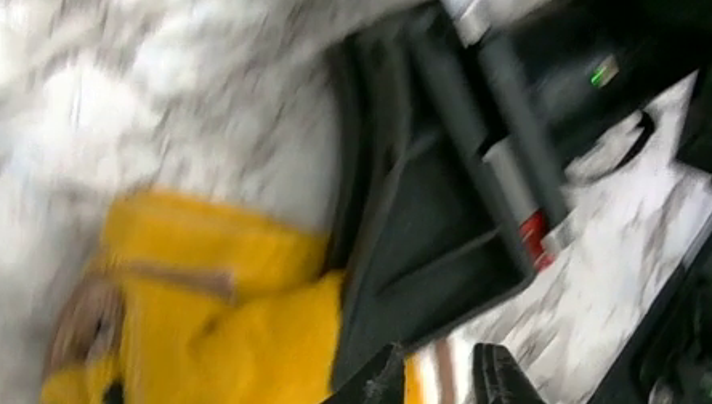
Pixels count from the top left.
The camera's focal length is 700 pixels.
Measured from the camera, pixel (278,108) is 0.265 m away.
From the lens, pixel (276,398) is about 0.204 m away.
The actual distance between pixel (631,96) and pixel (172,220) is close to 0.169 m.
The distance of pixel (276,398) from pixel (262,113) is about 0.106 m.
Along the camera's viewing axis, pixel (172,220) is 0.212 m out.
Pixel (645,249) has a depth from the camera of 0.441 m.
